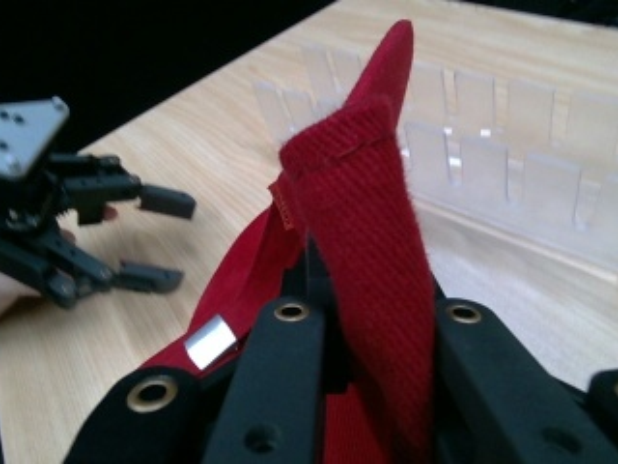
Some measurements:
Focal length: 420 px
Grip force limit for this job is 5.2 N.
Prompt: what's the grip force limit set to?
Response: 5.2 N

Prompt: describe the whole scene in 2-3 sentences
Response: Black gripper fingers in the foreground have a folded red cloth item between them, with a small silver metal piece on the fabric. Behind it, a clear plastic rack with upright tabs sits on a light wood-grain table. A second black gripper reaches in from the left, and the background past the table is dark.

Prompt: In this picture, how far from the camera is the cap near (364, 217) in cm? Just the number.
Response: 6.6

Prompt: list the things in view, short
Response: Red fabric item with a silver metal piece, clear plastic rack, two black grippers, and a light wood table.

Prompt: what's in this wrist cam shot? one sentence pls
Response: A black gripper is holding a piece of red fabric with a shiny metal clip over a light wood table, with a clear plastic rack behind it and another black gripper at the left.

